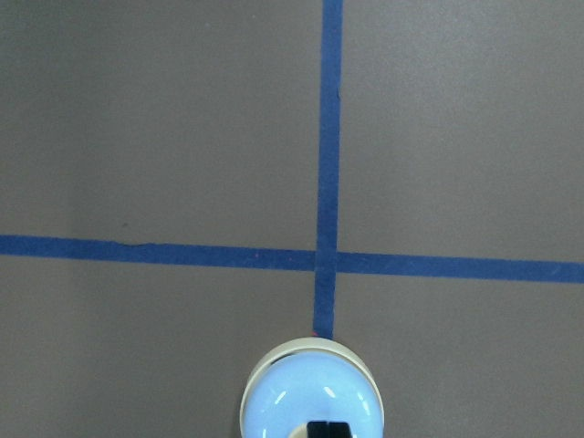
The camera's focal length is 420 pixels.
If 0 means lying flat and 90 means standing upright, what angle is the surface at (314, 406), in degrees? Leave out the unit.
24

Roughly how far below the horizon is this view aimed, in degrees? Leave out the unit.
88

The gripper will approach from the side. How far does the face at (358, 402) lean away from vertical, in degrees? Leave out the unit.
49

